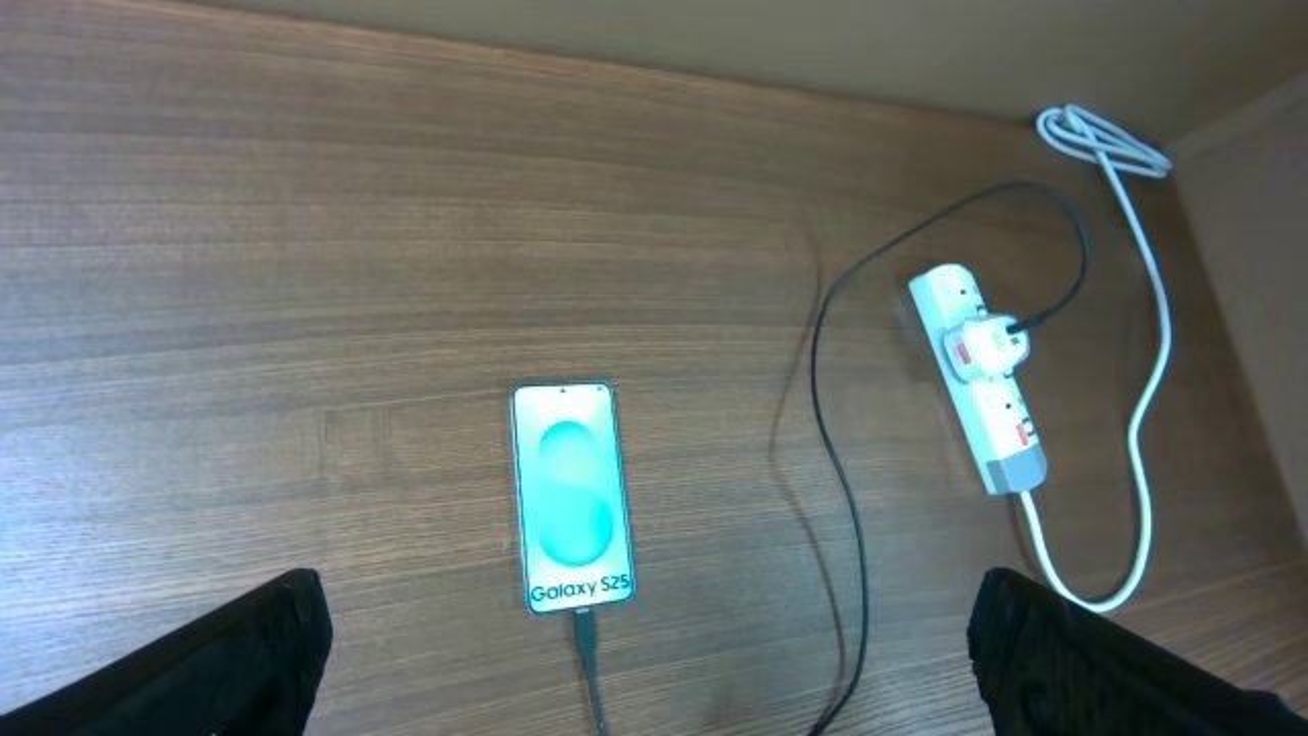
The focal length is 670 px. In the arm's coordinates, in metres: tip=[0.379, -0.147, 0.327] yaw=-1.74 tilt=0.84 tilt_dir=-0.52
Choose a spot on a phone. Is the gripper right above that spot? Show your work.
Phone: at (579, 563)
Going straight down, the gripper lands at: (452, 588)
Gap right in the picture ≈ 0.077 m
Gap up in the picture ≈ 0.016 m
Picture right, in the arm's axes = (cos(yaw), sin(yaw)) = (cos(-1.74), sin(-1.74)) = (-0.168, -0.986)
Picture up, in the arm's axes = (-sin(yaw), cos(yaw)) = (0.986, -0.168)
Move = gap right × picture right + gap up × picture up = 0.077 × (-0.168, -0.986) + 0.016 × (0.986, -0.168) = (0.003, -0.079) m
Target = tip + move = (0.379, -0.147) + (0.003, -0.079) = (0.382, -0.226) m
Length of the move = √(0.003² + (-0.079)²) = 0.079 m
Lined up (within 0.02 m)? 0.079 ≥ 0.02, so no
